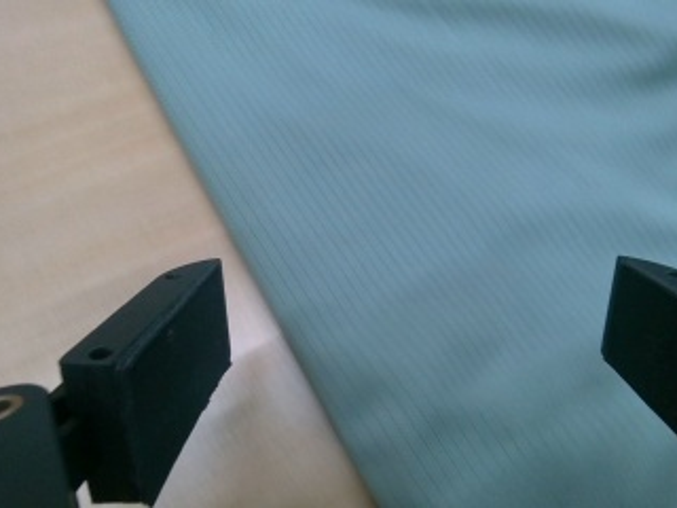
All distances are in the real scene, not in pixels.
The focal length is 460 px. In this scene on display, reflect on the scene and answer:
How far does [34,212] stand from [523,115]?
16.9 cm

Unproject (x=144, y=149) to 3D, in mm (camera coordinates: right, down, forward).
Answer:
(-63, -34, 154)

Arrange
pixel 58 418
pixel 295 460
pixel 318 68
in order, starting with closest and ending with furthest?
pixel 58 418 → pixel 295 460 → pixel 318 68

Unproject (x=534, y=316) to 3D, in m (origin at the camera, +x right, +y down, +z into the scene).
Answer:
(0.060, 0.019, 0.137)

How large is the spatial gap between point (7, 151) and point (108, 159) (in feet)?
0.10

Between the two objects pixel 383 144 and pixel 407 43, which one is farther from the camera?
pixel 407 43

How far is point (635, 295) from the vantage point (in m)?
0.08

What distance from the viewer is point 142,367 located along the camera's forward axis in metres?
0.07

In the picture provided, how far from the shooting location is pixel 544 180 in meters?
0.16

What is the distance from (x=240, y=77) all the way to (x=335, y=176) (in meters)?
0.05

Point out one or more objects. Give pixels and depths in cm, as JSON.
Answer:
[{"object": "cloth", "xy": [500, 159], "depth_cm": 16.0}]

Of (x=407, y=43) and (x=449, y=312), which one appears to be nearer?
(x=449, y=312)

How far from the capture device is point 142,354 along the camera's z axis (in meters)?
0.07

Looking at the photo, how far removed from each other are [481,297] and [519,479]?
5.1 cm

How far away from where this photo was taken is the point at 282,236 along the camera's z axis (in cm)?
14.0

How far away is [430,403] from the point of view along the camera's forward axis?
0.12 meters

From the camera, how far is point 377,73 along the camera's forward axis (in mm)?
172

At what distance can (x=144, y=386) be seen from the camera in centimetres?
6.6
